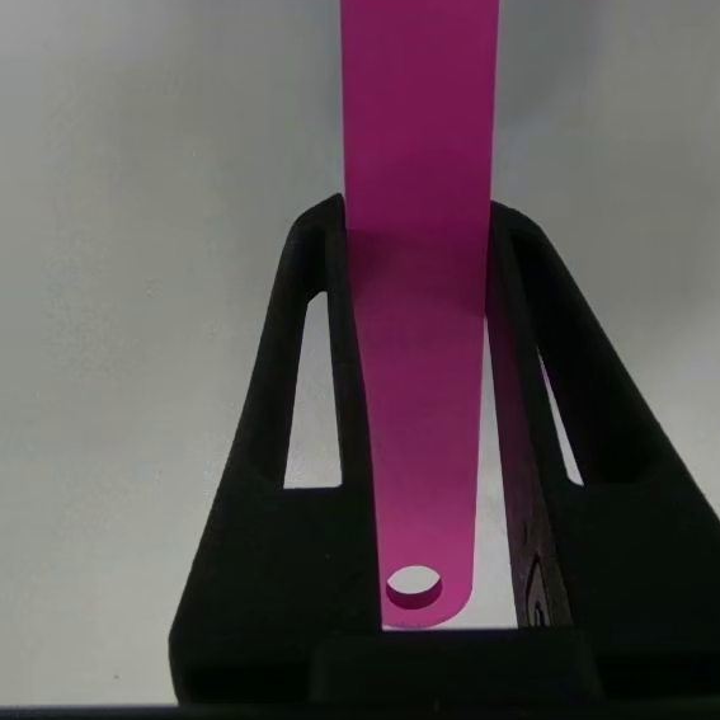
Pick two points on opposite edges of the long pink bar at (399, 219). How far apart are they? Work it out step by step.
True span ≈ 2.0 cm
Edge pixels: (346, 219), (489, 219)
Apparent span = 489 - 346 = 143 px
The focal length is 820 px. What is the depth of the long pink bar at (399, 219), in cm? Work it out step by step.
Depth = focal length × true span / apparent span = 820 × 2.0 / 143 = 11.5 cm
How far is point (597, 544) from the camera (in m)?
0.07
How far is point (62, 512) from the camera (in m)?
0.16
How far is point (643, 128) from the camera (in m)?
0.14
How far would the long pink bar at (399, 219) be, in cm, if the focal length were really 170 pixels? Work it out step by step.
Depth = focal length × true span / apparent span = 170 × 2.0 / 143 = 2.4 cm
